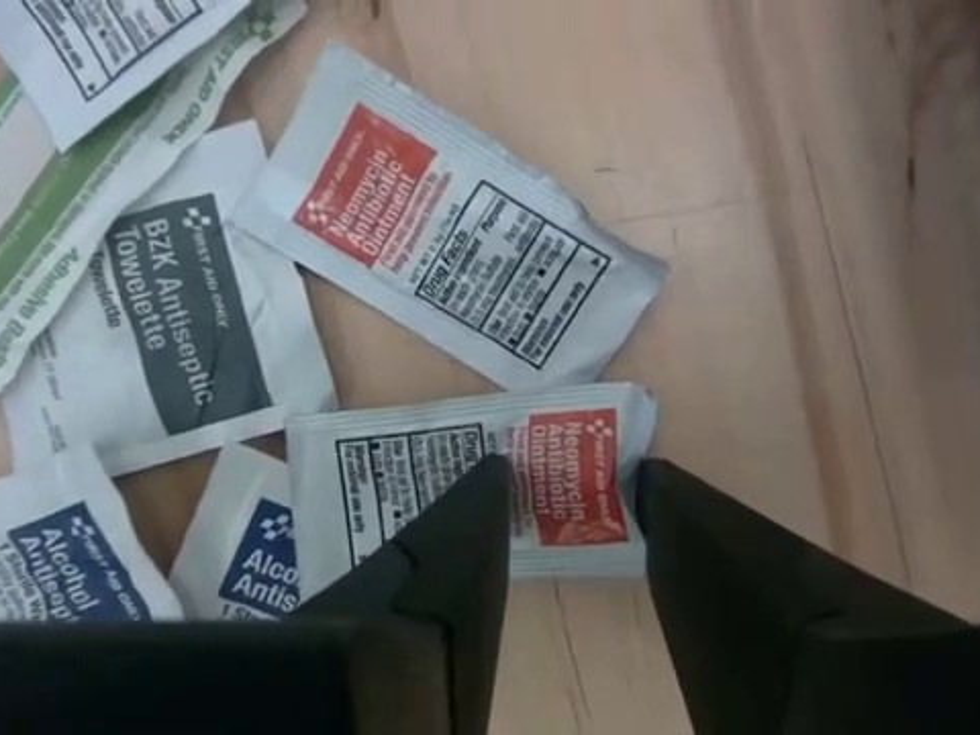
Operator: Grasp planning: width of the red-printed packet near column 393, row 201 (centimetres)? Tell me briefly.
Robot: Probably around 3.1 cm.
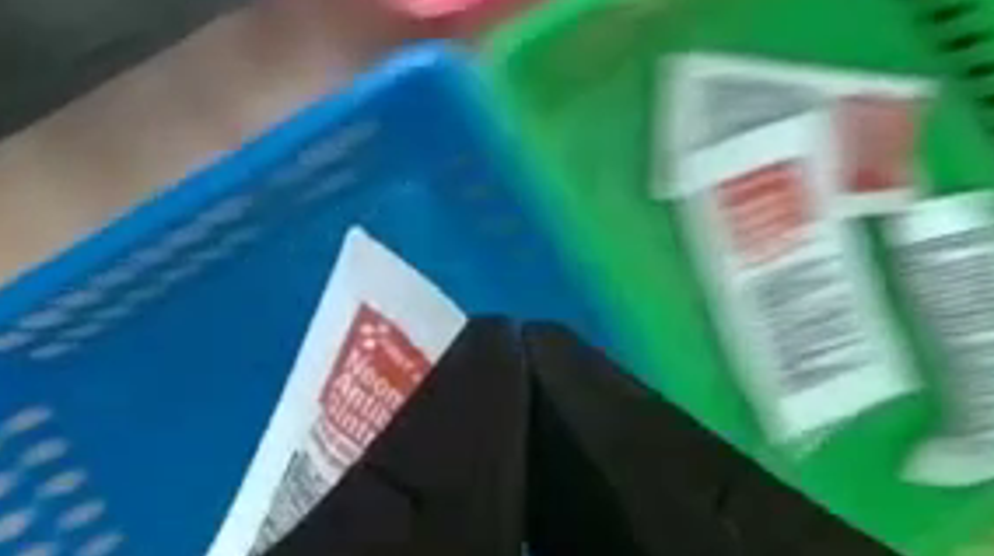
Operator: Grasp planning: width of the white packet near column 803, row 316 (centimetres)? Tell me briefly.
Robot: Probably around 3.4 cm.
